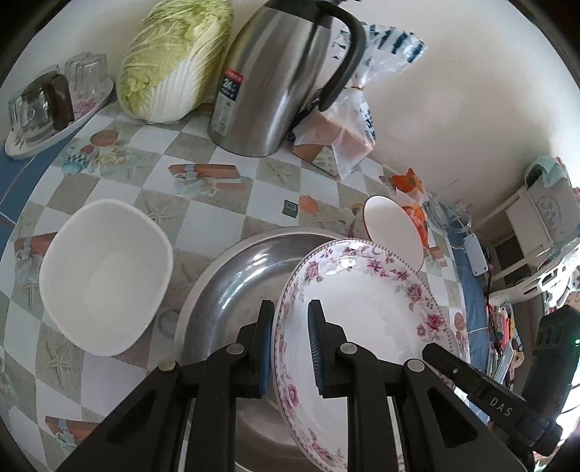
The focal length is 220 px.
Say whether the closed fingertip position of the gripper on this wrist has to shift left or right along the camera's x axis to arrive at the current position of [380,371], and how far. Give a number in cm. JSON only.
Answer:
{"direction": "right", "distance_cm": 3.1}

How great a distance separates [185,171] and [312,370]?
0.849 feet

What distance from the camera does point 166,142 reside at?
0.256 meters

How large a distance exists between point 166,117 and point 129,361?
309 mm

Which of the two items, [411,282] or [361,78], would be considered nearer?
[411,282]

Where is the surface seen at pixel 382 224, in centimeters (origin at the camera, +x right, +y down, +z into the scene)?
(13.7, -3.6, 30.4)

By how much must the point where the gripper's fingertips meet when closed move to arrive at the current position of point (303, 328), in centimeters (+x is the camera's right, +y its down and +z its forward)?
(1.0, 1.4, 0.2)

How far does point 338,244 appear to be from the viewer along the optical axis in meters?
0.143

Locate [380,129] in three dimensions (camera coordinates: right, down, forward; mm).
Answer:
(196, -258, 399)

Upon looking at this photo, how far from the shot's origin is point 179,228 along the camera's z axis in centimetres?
21.5

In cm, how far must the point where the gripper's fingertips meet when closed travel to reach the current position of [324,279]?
3.2

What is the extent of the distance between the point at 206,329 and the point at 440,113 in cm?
55.4

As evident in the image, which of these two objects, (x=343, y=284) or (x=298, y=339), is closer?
(x=298, y=339)

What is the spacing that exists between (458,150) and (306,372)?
0.596 metres

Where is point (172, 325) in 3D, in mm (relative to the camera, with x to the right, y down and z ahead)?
(-105, 68, 173)

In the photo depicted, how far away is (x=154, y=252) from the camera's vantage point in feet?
0.475

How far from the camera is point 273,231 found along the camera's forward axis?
19.4cm

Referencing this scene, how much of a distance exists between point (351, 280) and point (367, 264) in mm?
20

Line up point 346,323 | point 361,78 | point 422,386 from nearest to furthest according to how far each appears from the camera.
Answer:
point 422,386 → point 346,323 → point 361,78

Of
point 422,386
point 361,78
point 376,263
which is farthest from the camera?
point 361,78

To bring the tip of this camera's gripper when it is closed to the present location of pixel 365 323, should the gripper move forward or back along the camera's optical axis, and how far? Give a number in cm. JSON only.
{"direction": "forward", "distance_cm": 2.1}

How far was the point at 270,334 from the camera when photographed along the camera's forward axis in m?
0.092

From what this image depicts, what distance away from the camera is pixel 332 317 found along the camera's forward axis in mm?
142

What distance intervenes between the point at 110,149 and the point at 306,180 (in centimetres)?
30.1

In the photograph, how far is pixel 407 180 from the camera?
0.413 meters

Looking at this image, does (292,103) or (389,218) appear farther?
(389,218)

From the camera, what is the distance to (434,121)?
353mm
